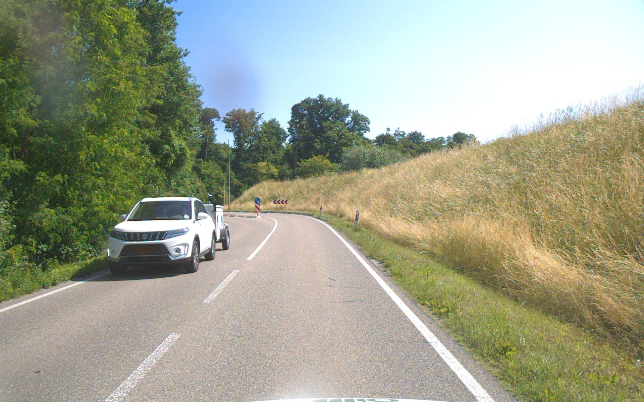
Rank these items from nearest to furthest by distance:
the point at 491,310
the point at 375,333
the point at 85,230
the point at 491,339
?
the point at 491,339 → the point at 375,333 → the point at 491,310 → the point at 85,230

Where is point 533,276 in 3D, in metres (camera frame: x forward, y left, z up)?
(8.44, -3.21, -1.17)

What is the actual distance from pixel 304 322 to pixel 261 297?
5.98 feet

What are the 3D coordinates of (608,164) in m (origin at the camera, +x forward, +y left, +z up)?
(11.36, -5.89, 0.66)

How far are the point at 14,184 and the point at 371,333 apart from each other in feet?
42.6

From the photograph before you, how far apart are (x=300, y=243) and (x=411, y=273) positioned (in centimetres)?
940

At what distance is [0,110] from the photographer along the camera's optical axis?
39.5 feet

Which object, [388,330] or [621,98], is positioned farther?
[621,98]

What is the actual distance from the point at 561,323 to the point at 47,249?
54.0ft

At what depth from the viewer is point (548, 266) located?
8.17 m

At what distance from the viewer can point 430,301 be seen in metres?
7.83

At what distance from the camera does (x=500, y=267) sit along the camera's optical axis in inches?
411

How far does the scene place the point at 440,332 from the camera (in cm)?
628

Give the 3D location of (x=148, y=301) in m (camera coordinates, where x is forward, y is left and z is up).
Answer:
(8.12, 2.68, -1.49)

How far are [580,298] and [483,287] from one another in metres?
2.13

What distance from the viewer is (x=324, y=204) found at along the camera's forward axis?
55.8 m

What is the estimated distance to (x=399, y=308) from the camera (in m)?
7.54

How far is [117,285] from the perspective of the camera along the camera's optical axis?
9.92 meters

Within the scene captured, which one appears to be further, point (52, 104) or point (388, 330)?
point (52, 104)

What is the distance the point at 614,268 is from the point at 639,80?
12.5 m

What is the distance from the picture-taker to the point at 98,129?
19.1 m

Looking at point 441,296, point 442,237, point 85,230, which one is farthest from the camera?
point 85,230
